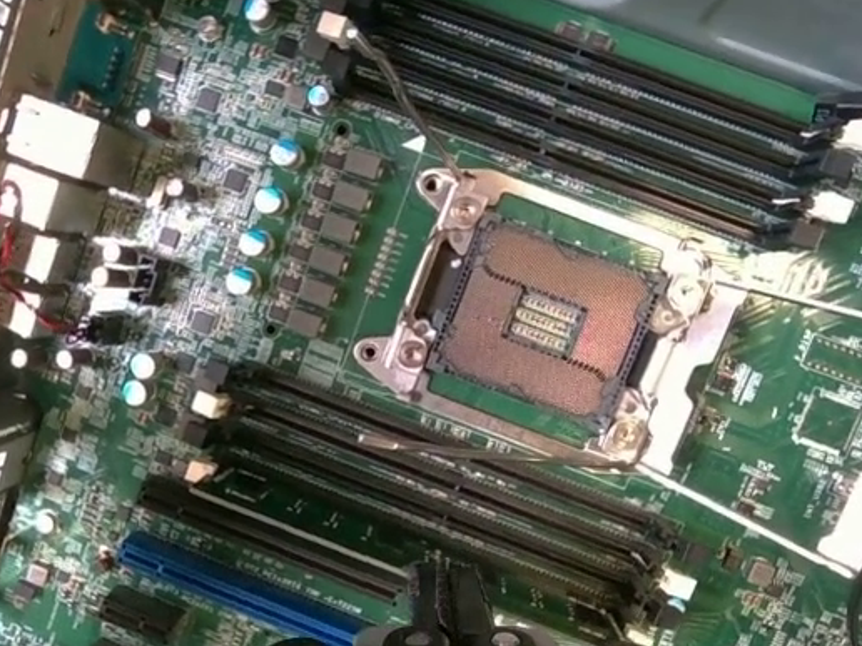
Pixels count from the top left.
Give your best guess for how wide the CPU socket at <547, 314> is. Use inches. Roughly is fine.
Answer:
approximately 3 inches
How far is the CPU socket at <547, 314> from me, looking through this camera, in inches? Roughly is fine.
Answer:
approximately 8 inches
